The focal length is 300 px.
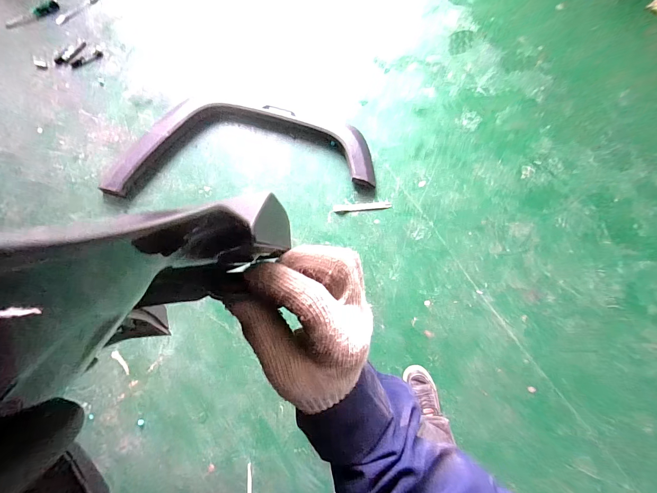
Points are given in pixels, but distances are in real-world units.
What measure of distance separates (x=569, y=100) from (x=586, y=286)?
2.383 ft

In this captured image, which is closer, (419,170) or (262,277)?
(262,277)

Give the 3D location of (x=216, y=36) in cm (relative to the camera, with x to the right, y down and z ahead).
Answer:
(-50.8, -95.0, 137.5)

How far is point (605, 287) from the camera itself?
1.11 metres

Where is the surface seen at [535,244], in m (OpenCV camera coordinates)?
(0.796, -0.007, 1.164)

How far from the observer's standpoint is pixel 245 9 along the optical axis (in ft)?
4.64

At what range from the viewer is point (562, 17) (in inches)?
48.42

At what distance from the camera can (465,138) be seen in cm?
121.9

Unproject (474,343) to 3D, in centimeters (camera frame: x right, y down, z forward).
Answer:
(54.4, 36.0, 113.0)

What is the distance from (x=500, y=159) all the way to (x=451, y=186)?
225 mm

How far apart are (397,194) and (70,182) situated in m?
1.35

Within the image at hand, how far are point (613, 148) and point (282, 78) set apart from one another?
4.457ft

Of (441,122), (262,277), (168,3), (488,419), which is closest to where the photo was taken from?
(262,277)

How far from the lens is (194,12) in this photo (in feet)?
4.56

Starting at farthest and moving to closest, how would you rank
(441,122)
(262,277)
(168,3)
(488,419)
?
(168,3) → (441,122) → (488,419) → (262,277)

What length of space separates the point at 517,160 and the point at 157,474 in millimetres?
1772

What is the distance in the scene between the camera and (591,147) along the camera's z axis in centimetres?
117.6

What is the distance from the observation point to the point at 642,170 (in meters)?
1.14

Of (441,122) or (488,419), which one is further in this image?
(441,122)

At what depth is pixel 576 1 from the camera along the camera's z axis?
1.21m

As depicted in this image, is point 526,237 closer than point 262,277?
No

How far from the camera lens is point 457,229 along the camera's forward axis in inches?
46.68

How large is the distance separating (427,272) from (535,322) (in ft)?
1.42
